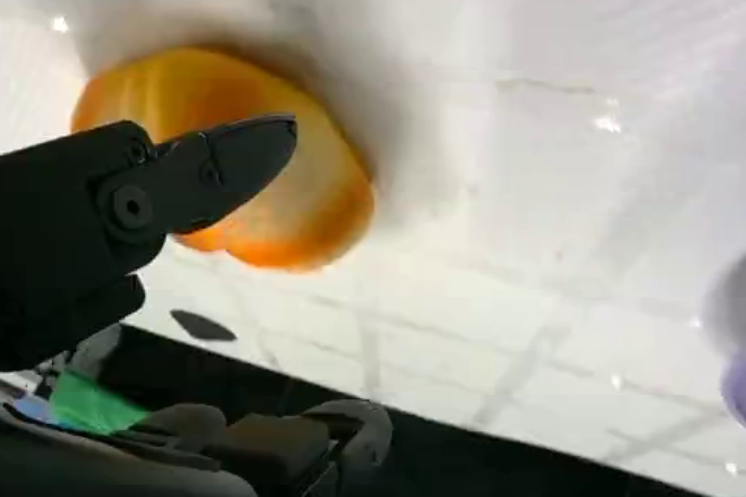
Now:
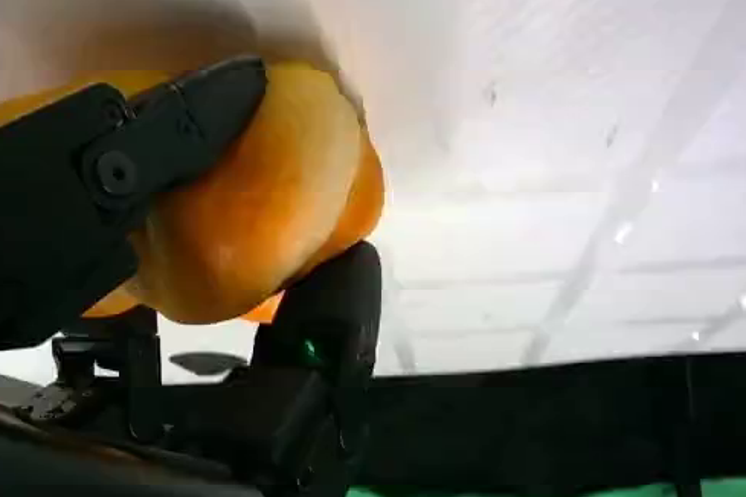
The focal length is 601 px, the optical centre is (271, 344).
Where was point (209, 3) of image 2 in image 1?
[281, 52]
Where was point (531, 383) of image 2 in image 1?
[486, 454]
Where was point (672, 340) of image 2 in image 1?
[601, 449]
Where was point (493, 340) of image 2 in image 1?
[449, 394]
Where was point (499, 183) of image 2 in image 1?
[471, 258]
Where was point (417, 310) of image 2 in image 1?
[389, 343]
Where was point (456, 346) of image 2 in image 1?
[417, 389]
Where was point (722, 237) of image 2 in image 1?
[644, 367]
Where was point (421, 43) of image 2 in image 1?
[427, 133]
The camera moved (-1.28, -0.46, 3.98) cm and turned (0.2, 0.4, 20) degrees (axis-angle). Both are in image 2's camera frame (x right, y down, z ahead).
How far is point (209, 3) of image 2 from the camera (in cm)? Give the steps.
Match in image 1: (281, 52)
Lens distortion: small
Without the rotation = (281, 52) rotated by (-0.2, -0.4, -20) degrees = (177, 69)
Shift in y = 69 - 3 = 66 px
Pixels from centre = 69 - 344 = -275 px
Depth = (focal length * move down - pixels from centre * move ahead) / shift = (601 * (-0.46) - (-275) * 3.98) / 66 = (-276.46 - (-1094.5)) / 66 = 818.04 / 66 = 12.4 cm
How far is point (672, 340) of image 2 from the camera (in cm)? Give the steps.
Match in image 1: (601, 449)
Lens distortion: small
Without the rotation = (601, 449) rotated by (-0.2, -0.4, -20) degrees = (612, 333)
Shift in x = 612 - 672 = -60 px
Pixels from centre = 612 - 271 = 341 px
Depth = (focal length * move right - pixels from centre * move ahead) / shift = (601 * (-1.28) - 341 * 3.98) / (-60) = (-769.28 - 1357.18) / (-60) = -2126.46 / (-60) = 35.4 cm
